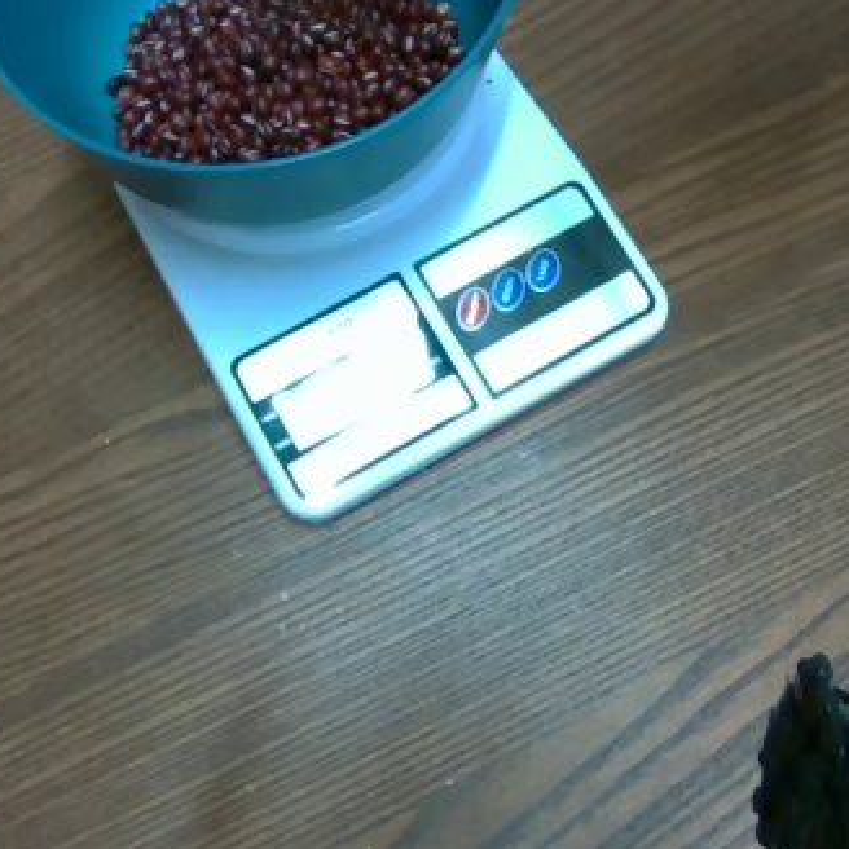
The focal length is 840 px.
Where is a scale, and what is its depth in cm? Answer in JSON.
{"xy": [397, 317], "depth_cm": 29.3}
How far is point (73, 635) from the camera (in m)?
0.287
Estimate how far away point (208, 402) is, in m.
0.310
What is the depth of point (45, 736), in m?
0.278
